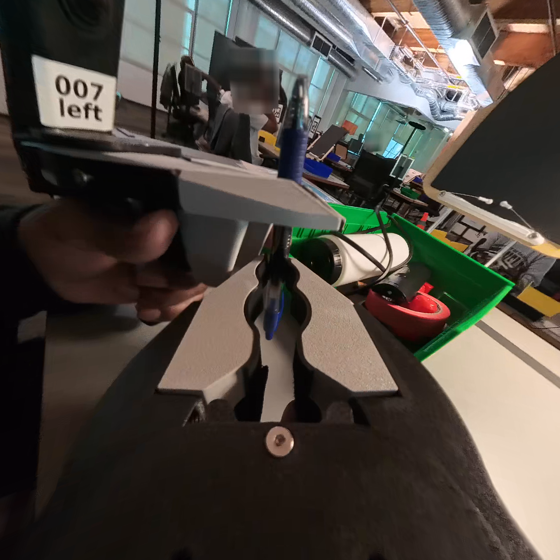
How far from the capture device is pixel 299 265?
121mm

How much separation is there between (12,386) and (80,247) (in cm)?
14.1

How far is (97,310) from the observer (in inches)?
7.58

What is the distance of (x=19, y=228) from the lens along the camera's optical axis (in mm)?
149

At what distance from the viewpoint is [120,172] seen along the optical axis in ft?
0.294

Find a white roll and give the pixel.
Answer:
(359, 267)

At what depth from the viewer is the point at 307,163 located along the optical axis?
2.566 metres

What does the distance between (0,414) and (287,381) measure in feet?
0.662

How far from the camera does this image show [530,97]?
0.491m

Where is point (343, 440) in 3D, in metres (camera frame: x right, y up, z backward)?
(0.014, -0.035, -0.051)

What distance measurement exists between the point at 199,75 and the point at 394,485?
4.545 meters

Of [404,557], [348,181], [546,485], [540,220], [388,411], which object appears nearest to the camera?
[404,557]

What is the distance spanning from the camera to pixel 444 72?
475.5 cm

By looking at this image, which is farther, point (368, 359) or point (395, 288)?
point (395, 288)

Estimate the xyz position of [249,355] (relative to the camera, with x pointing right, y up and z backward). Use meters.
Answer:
(-0.010, -0.024, -0.074)

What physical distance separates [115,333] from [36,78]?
154 millimetres

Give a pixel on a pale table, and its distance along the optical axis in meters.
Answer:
(484, 409), 0.261 meters

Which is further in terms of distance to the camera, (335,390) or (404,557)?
(335,390)

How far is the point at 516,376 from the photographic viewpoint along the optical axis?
0.339m
